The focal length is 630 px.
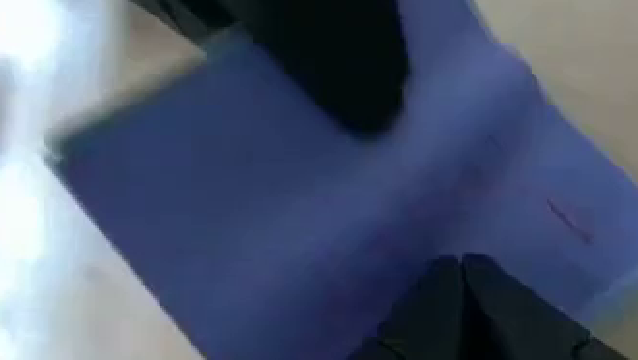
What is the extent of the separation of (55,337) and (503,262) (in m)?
0.11

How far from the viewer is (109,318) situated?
150mm

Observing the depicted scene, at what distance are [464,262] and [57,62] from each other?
13.3cm

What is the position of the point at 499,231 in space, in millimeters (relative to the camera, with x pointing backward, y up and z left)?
(-107, -9, -32)

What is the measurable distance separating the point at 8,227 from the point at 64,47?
51mm

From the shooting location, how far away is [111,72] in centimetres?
17.3

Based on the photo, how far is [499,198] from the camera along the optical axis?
10.8cm

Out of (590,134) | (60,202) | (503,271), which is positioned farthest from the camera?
(60,202)

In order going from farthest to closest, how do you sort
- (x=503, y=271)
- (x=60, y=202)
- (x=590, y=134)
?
(x=60, y=202) → (x=590, y=134) → (x=503, y=271)

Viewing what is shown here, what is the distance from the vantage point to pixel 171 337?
142 millimetres

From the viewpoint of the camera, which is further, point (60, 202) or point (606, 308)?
point (60, 202)

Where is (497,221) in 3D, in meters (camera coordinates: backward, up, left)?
(-0.107, -0.007, -0.031)

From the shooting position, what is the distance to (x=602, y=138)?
11.4cm

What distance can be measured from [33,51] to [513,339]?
0.16m

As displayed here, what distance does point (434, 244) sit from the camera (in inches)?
4.17

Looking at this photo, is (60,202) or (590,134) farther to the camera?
(60,202)

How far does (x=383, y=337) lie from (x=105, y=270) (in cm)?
10.0

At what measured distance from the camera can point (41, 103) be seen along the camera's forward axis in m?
0.18

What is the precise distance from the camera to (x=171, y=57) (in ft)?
0.54

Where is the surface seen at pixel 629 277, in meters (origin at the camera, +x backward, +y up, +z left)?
(-0.100, -0.017, -0.053)

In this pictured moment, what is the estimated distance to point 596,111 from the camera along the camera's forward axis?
11.6 cm
